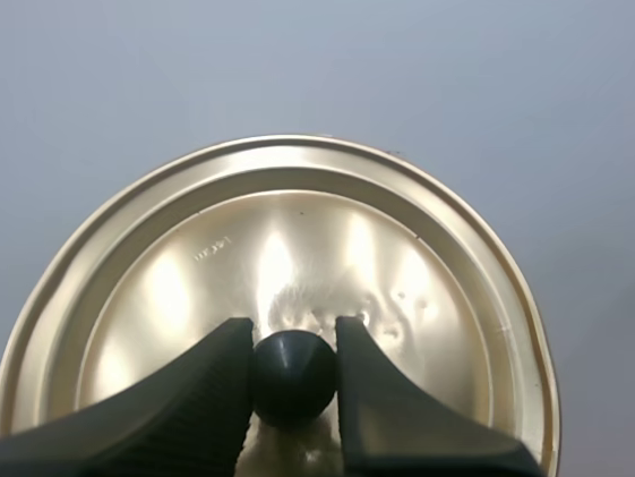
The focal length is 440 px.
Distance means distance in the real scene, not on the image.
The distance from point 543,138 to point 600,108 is 4.8 centimeters.
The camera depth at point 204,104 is 28.7 centimeters.
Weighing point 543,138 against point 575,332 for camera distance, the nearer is point 543,138.
